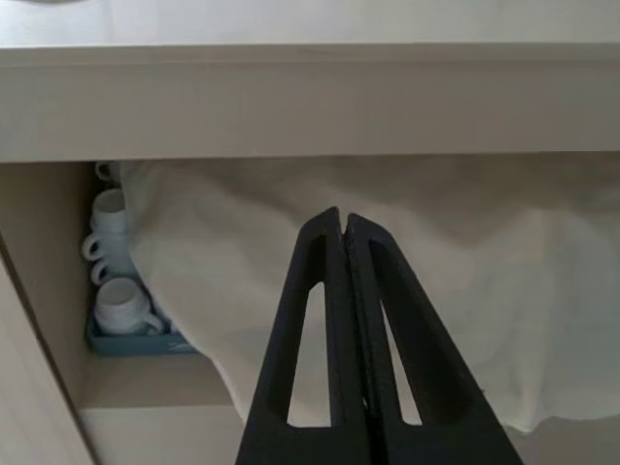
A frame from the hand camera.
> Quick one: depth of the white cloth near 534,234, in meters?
0.768 m
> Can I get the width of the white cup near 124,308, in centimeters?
7.4 cm
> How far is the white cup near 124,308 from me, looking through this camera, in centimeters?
83.3 cm
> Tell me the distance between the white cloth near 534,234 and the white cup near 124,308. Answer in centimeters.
52.1 cm
